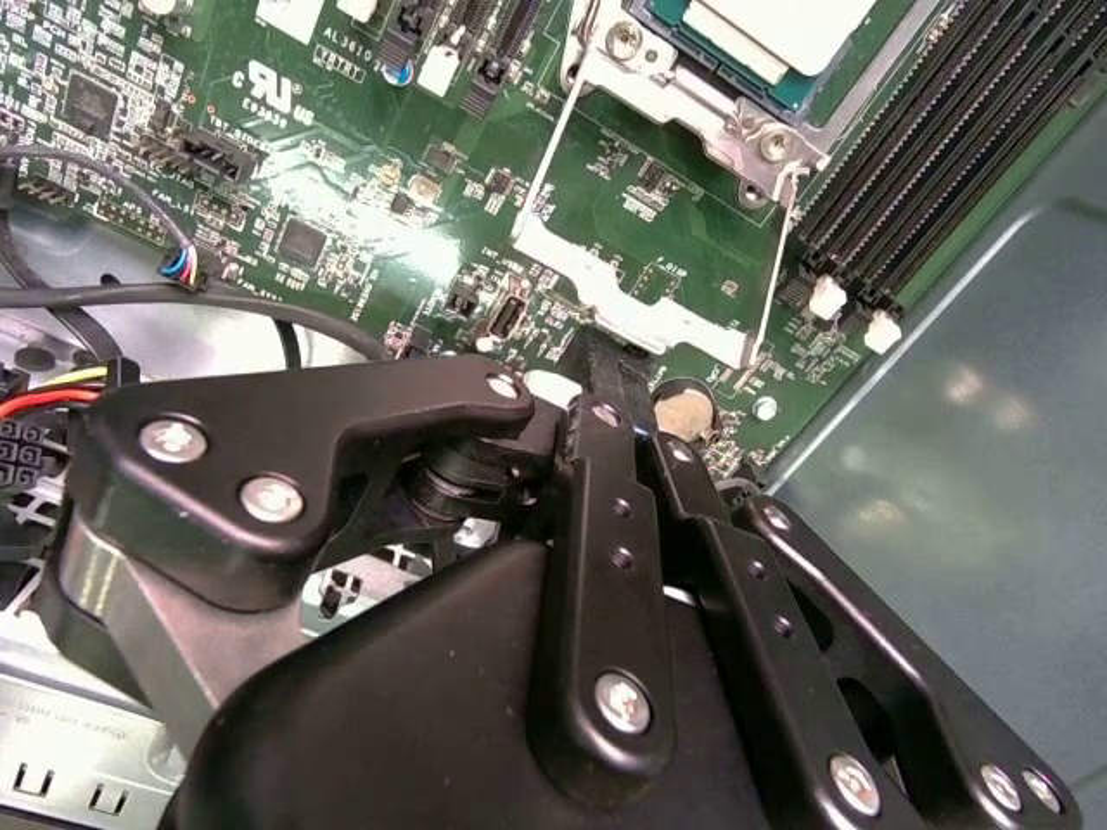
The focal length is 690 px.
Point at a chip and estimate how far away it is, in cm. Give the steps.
Pixel: (90, 108)
Opposite edges: (83, 132), (96, 82)
Apparent size = √((96 - 83)² + (132 - 82)²) = 52 px
Physical size ≈ 1.3 cm
Distance from the camera = focal length · physical size / apparent size = 690 · 1.3 / 52 = 17.2 cm
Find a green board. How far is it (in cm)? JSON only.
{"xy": [348, 139], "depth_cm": 17.5}
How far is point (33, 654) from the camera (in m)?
0.158
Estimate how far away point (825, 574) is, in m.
0.109
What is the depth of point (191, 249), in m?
0.172
